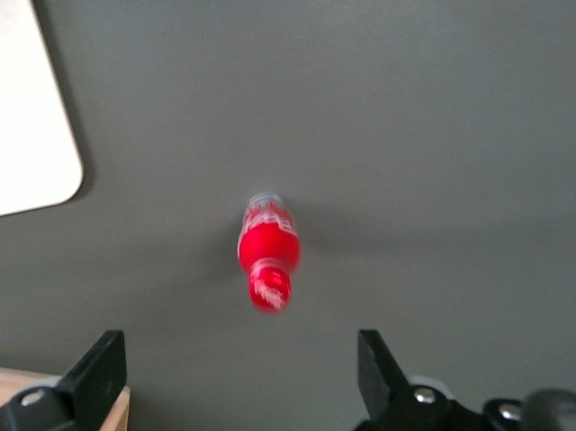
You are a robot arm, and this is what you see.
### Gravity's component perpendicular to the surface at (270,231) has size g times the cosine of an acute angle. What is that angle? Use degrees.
80°.

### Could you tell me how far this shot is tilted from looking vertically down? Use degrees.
15°.

